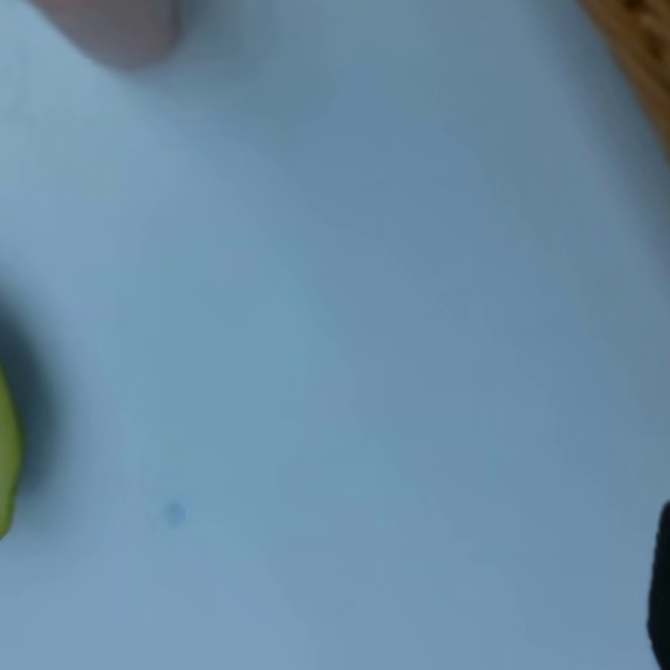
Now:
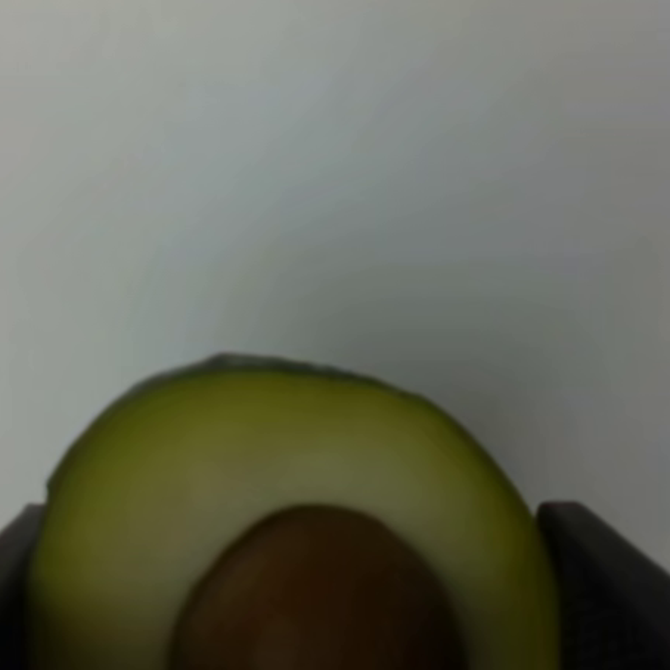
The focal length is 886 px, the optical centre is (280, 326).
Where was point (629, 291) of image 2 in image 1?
[24, 291]
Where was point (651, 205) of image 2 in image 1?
[20, 241]
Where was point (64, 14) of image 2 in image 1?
out of view
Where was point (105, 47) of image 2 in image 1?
out of view
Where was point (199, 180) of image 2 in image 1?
out of view
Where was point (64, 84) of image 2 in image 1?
out of view
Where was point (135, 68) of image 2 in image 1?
out of view
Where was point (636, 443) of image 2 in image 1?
[56, 380]
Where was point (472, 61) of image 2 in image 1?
out of view
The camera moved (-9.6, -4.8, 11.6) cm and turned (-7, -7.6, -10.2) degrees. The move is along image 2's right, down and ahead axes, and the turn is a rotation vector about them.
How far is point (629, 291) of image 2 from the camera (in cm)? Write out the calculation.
Same point in image 1: (24, 291)
Lens distortion: small
With the camera's turn undone = (24, 291) rotated by (7, 7.6, 10.2) degrees = (164, 150)
Parallax in x = 164 - 629 = -465 px
Pixels from centre = 164 - 280 = -116 px
Depth = (focal length × move right - pixels from centre × move ahead) / parallax = (886 × (-9.6) - (-116) × 11.6) / (-465) = (-8505.6 - (-1345.6)) / (-465) = -7160 / (-465) = 15.4 cm
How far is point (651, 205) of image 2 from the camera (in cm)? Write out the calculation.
Same point in image 1: (20, 241)
Lens distortion: small
With the camera's turn undone = (20, 241) rotated by (7, 7.6, 10.2) degrees = (167, 100)
Parallax in x = 167 - 651 = -484 px
Pixels from centre = 167 - 280 = -113 px
Depth = (focal length × move right - pixels from centre × move ahead) / parallax = (886 × (-9.6) - (-113) × 11.6) / (-484) = (-8505.6 - (-1310.8)) / (-484) = -7194.8 / (-484) = 14.9 cm
